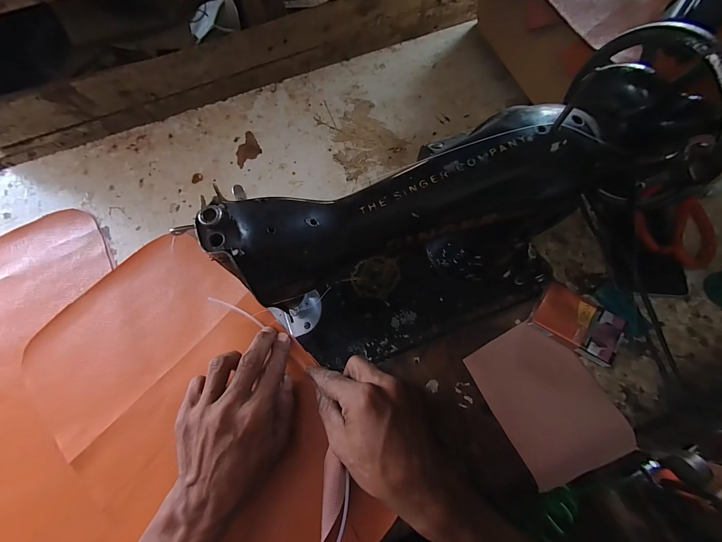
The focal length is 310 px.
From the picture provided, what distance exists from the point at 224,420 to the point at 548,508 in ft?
2.67

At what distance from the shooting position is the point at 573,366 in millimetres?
333

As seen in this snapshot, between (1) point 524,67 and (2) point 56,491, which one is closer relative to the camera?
(2) point 56,491

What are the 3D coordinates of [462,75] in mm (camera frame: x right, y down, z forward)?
(151, -289, 462)

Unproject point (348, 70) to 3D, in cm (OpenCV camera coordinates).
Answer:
(-1.9, -30.3, 47.3)

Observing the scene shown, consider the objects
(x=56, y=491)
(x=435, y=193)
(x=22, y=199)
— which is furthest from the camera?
(x=22, y=199)

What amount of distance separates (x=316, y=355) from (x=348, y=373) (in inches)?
2.07

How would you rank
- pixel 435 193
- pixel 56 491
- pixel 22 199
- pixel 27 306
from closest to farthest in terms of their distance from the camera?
pixel 435 193 < pixel 56 491 < pixel 27 306 < pixel 22 199

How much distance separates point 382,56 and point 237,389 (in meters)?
0.50

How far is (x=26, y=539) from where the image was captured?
0.949 feet

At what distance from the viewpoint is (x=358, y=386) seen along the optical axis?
0.867 ft

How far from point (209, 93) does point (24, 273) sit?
38.1 cm

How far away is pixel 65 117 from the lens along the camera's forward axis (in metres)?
0.50

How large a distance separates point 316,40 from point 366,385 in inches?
23.07

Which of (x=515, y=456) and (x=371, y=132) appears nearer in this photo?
(x=515, y=456)

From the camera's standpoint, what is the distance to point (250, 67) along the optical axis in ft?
1.76

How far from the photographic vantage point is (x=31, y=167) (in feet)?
1.43

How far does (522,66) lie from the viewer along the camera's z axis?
398 mm

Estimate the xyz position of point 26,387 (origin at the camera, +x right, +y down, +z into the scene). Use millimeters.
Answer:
(-359, 125, 334)

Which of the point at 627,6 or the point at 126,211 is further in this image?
the point at 126,211

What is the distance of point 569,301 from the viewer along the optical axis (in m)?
0.33

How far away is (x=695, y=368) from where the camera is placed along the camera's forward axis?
0.32 meters

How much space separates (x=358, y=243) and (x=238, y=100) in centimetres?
38.3
